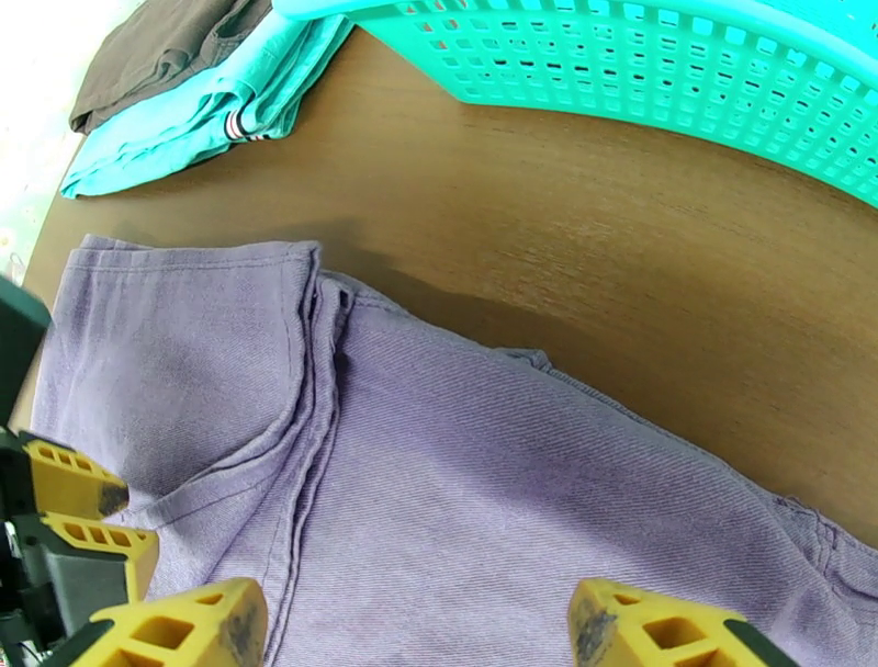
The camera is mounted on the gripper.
To aim the arm at the teal garment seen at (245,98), jog it 10.6 centimeters left and 12.2 centimeters up.
From the hand camera's perspective, the basket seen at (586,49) is offset from the gripper centerline by 12.4 centimeters up.
Moving straight along its axis, the tool tip reaches the level of the teal garment after 19.6 centimeters.
Taken left-right from the claw, the basket is located 5.0 centimeters right.
